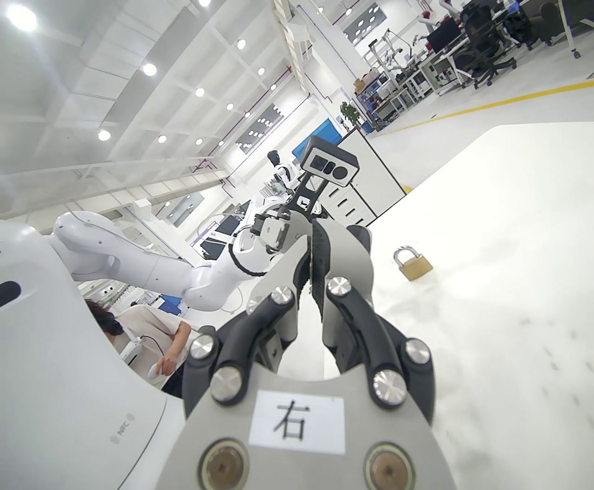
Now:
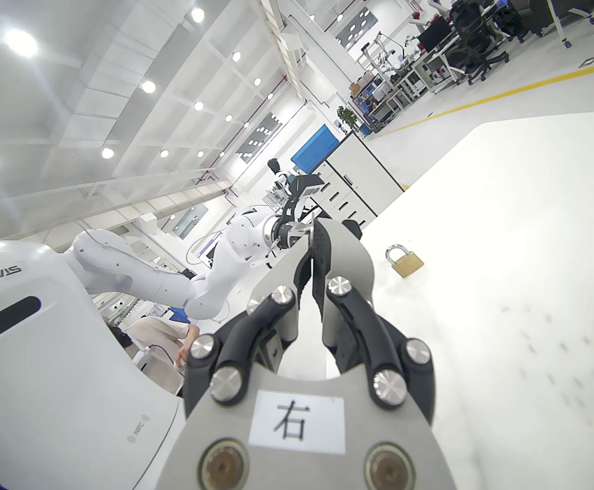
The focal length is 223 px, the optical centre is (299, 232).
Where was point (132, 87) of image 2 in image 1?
[132, 68]
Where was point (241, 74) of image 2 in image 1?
[245, 62]
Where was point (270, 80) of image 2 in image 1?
[274, 71]
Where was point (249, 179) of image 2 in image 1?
[247, 170]
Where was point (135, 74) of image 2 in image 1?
[136, 55]
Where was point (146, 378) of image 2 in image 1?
[133, 373]
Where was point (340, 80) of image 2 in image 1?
[345, 76]
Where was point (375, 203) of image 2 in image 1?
[374, 202]
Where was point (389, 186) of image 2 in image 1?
[390, 186]
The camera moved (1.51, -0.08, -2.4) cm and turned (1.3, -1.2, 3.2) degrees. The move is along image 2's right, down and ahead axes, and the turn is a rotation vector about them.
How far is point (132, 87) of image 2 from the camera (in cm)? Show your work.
Match in image 1: (132, 68)
Lens distortion: too large to triangulate
Depth ≈ 284.1 cm
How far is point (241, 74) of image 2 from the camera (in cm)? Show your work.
Match in image 1: (245, 62)
Lens distortion: too large to triangulate
Depth ≈ 440.9 cm
